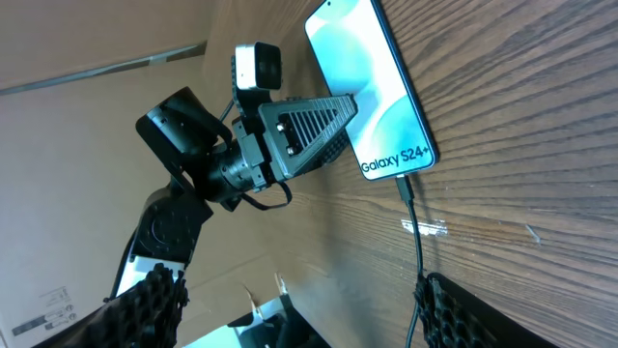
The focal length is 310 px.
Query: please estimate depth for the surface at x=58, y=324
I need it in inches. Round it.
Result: 33
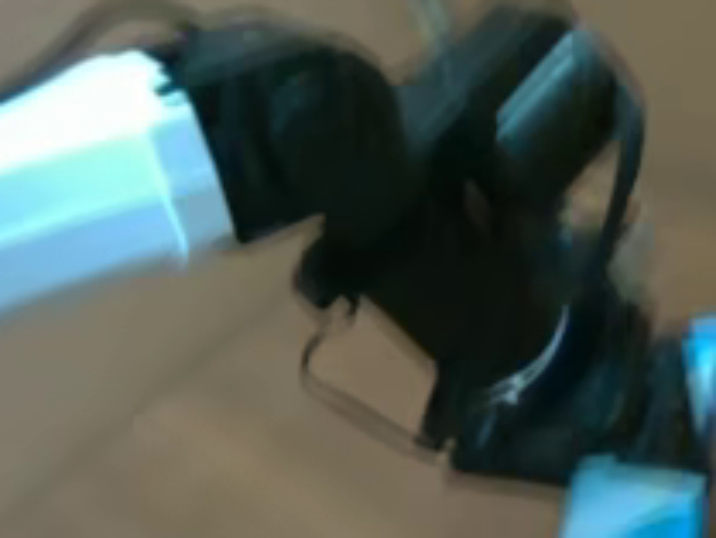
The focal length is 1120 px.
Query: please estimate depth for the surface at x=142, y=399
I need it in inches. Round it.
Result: 43
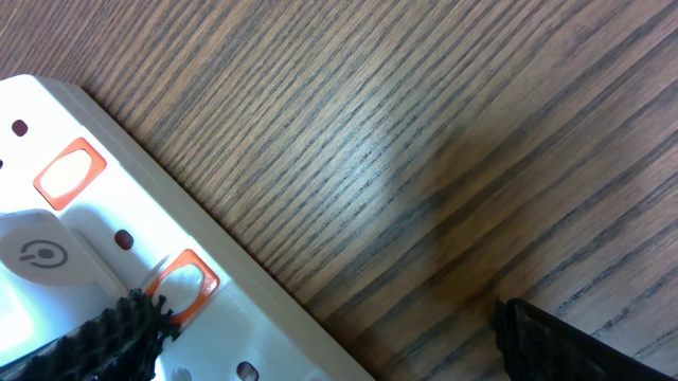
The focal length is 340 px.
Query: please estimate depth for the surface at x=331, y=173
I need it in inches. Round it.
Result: 4
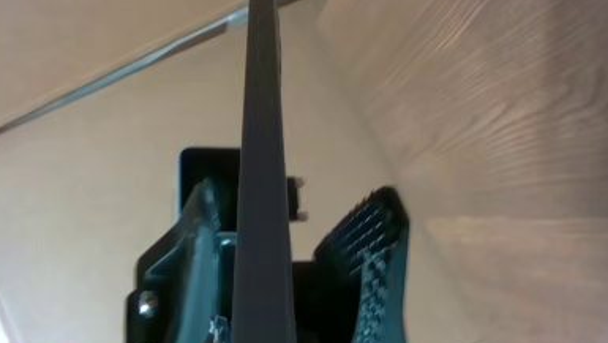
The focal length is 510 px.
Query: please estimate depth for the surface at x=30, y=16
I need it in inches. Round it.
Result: 19
